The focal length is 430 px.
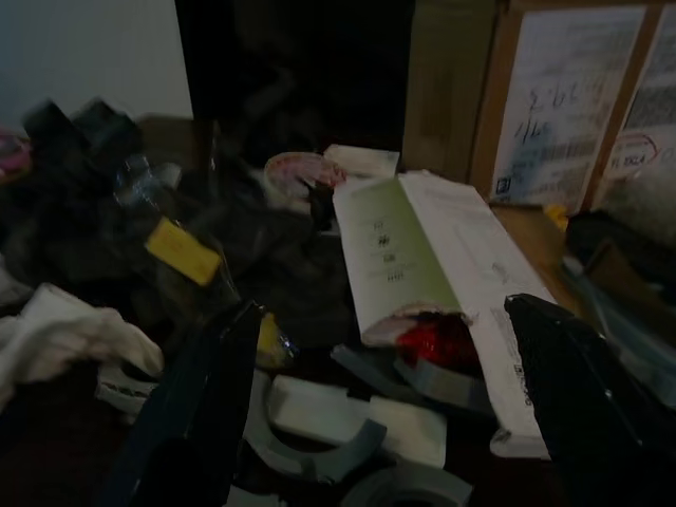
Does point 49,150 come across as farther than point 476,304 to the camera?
Yes

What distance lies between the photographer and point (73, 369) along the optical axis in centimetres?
22.9

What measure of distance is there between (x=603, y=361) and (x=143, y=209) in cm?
22.3

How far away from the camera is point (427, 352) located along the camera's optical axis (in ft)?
0.64

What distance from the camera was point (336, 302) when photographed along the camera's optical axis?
0.22m

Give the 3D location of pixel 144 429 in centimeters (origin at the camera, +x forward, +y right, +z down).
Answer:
(6.6, -3.0, 2.7)

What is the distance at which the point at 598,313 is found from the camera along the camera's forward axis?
0.24 metres

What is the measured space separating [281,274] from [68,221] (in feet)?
0.42

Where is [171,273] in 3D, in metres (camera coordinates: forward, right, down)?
(0.221, -0.087, 0.011)

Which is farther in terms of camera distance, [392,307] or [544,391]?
[392,307]

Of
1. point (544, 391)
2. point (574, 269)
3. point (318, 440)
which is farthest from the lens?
point (574, 269)

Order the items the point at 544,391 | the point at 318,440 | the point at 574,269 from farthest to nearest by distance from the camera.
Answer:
1. the point at 574,269
2. the point at 318,440
3. the point at 544,391

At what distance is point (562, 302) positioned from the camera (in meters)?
0.25

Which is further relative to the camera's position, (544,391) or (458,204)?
(458,204)

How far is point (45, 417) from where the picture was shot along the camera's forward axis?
0.21 m

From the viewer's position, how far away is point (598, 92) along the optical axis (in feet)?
1.05

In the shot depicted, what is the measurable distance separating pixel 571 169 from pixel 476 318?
0.23m

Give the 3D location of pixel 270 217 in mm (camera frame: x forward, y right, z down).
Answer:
(239, -39, -19)

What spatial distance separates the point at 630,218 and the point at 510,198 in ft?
0.34

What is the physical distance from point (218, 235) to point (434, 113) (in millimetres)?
228

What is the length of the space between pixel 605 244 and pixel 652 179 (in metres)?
0.13

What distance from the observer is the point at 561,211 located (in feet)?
1.16

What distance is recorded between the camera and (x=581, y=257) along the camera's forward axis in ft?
0.88
